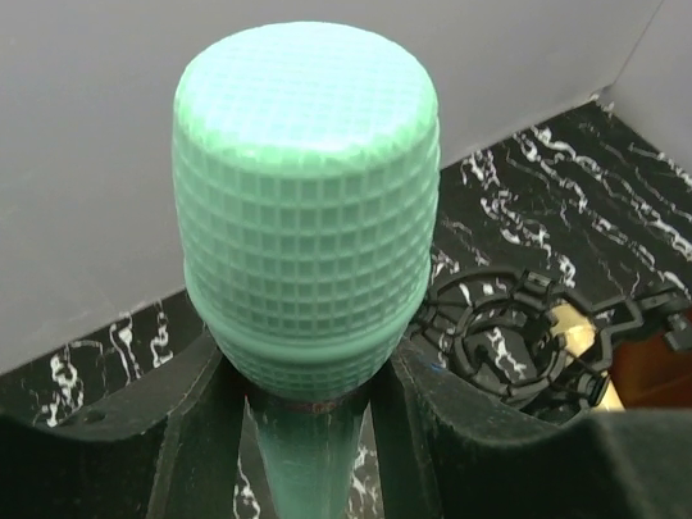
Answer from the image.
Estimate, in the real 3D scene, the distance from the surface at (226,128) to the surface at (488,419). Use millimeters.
58

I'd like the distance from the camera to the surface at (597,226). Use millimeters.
663

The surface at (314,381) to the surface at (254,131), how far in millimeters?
50

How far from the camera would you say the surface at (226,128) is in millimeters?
65

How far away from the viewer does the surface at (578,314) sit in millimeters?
262

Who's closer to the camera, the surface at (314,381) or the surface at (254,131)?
surface at (254,131)

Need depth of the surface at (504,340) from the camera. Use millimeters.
576

